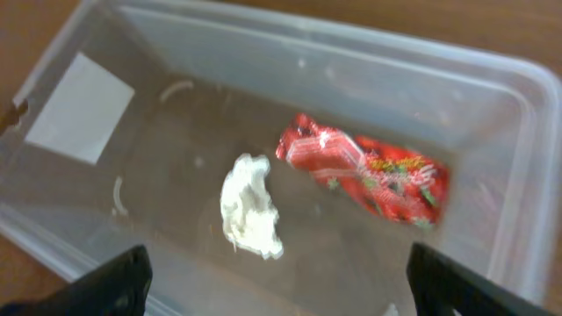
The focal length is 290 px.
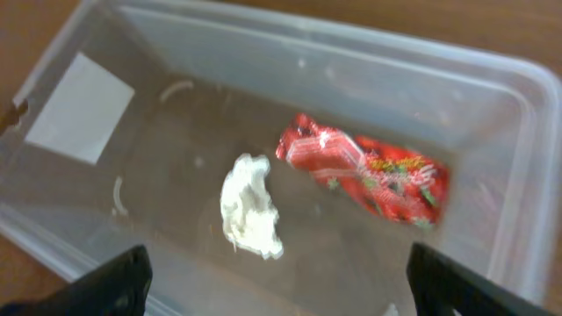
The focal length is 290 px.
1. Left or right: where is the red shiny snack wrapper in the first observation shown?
Right.
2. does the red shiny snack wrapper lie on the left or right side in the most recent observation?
Right.
